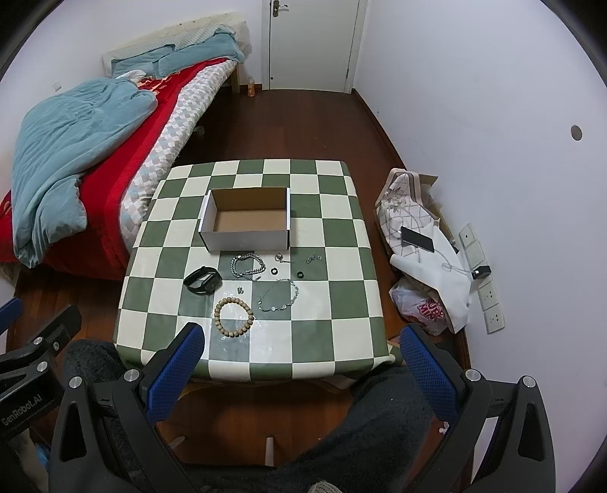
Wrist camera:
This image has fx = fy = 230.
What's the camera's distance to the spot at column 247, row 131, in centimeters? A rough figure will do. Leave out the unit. 146
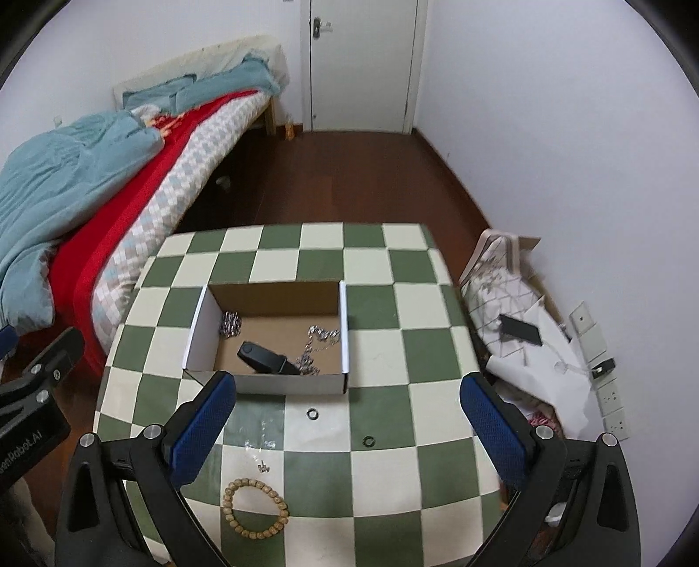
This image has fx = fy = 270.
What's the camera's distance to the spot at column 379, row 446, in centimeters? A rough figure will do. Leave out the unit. 26
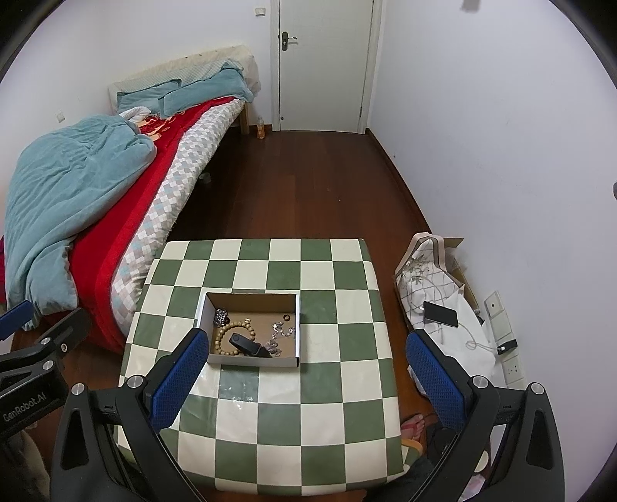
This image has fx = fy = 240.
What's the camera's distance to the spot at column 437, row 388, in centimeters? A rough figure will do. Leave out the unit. 7
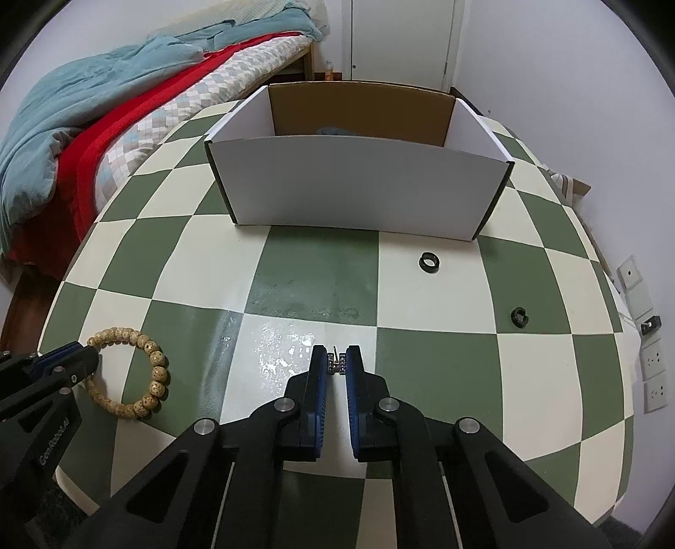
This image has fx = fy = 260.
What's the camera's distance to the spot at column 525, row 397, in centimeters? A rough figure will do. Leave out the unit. 11
